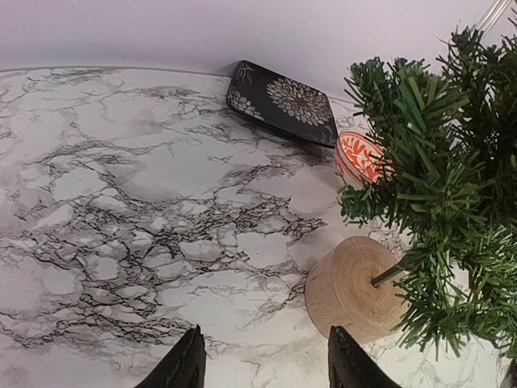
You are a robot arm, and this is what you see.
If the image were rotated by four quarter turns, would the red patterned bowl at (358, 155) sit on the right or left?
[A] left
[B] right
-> B
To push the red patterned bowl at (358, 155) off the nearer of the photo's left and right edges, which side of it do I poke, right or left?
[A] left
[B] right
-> A
